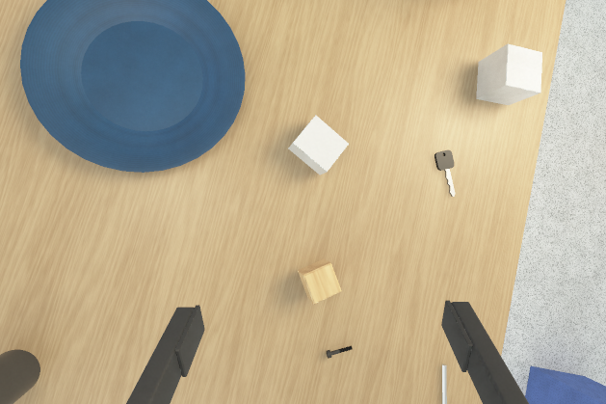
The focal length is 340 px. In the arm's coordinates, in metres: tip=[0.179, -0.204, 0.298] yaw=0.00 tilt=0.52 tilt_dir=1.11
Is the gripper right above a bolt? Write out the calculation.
Bolt: at (337, 351)
Spot straight below the gripper: (268, 250)
Offset right in the image ≈ 0.068 m
Offset up in the image ≈ -0.107 m
Image right, in the arm's axes = (cos(yaw), sin(yaw)) = (cos(0.00), sin(0.00)) = (1.000, 0.000)
Image up, in the arm's axes = (-sin(yaw), cos(yaw)) = (0.000, 1.000)
Move = offset right × image right + offset up × image up = 0.068 × (1.000, 0.000) + (-0.107) × (0.000, 1.000) = (0.068, -0.107) m
Target = tip + move = (0.179, -0.204) + (0.068, -0.107) = (0.247, -0.311) m
Distance to move = √(0.068² + (-0.107)²) = 0.127 m
Lined up (within 0.02 m)? 0.127 ≥ 0.02, so no
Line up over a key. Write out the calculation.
Key: at (446, 166)
Spot straight below the gripper: (268, 250)
Offset right in the image ≈ 0.208 m
Offset up in the image ≈ 0.087 m
Image right, in the arm's axes = (cos(yaw), sin(yaw)) = (cos(0.00), sin(0.00)) = (1.000, 0.000)
Image up, in the arm's axes = (-sin(yaw), cos(yaw)) = (0.000, 1.000)
Move = offset right × image right + offset up × image up = 0.208 × (1.000, 0.000) + 0.087 × (0.000, 1.000) = (0.208, 0.087) m
Target = tip + move = (0.179, -0.204) + (0.208, 0.087) = (0.387, -0.117) m
Distance to move = √(0.208² + 0.087²) = 0.225 m
Already lined up (within 0.02 m)? 0.225 ≥ 0.02, so no
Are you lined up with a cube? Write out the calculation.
Cube: at (319, 281)
Spot straight below the gripper: (268, 250)
Offset right in the image ≈ 0.045 m
Offset up in the image ≈ -0.028 m
Image right, in the arm's axes = (cos(yaw), sin(yaw)) = (cos(0.00), sin(0.00)) = (1.000, 0.000)
Image up, in the arm's axes = (-sin(yaw), cos(yaw)) = (0.000, 1.000)
Move = offset right × image right + offset up × image up = 0.045 × (1.000, 0.000) + (-0.028) × (0.000, 1.000) = (0.045, -0.028) m
Target = tip + move = (0.179, -0.204) + (0.045, -0.028) = (0.224, -0.232) m
Distance to move = √(0.045² + (-0.028)²) = 0.053 m
Lined up (within 0.02 m)? 0.053 ≥ 0.02, so no
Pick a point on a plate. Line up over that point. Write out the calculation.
Plate: at (132, 70)
Spot straight below the gripper: (268, 250)
Offset right in the image ≈ -0.126 m
Offset up in the image ≈ 0.176 m
Image right, in the arm's axes = (cos(yaw), sin(yaw)) = (cos(0.00), sin(0.00)) = (1.000, 0.000)
Image up, in the arm's axes = (-sin(yaw), cos(yaw)) = (0.000, 1.000)
Move = offset right × image right + offset up × image up = -0.126 × (1.000, 0.000) + 0.176 × (0.000, 1.000) = (-0.126, 0.176) m
Target = tip + move = (0.179, -0.204) + (-0.126, 0.176) = (0.053, -0.028) m
Distance to move = √((-0.126)² + 0.176²) = 0.216 m
Already lined up (within 0.02 m)? 0.216 ≥ 0.02, so no
